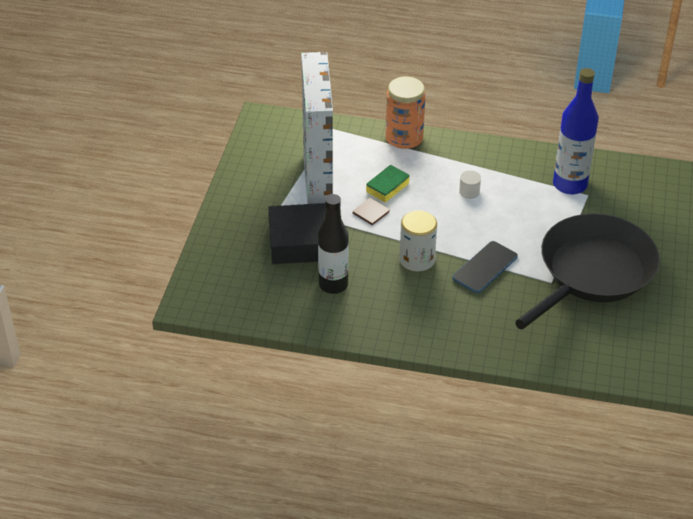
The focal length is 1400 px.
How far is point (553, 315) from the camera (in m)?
2.792
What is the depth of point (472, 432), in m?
3.652
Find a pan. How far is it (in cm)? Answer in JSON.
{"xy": [595, 261], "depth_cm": 289.3}
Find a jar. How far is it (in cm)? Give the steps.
Pixel: (405, 112)
Opposite edges: (403, 148), (407, 77)
Apparent size = √((407 − 403)² + (148 − 77)²) = 71 px
Real size ≈ 16.0 cm
Distance from the camera = focal length × real size / apparent size = 1400 × 16.0 / 71 = 315.5 cm
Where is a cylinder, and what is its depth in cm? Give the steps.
Pixel: (470, 184)
Opposite edges: (468, 198), (471, 170)
Apparent size = √((471 − 468)² + (198 − 170)²) = 28 px
Real size ≈ 6.1 cm
Distance from the camera = focal length × real size / apparent size = 1400 × 6.1 / 28 = 305.0 cm
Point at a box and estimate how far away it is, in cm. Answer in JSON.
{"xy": [295, 232], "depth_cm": 288.3}
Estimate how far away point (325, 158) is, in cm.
288.3
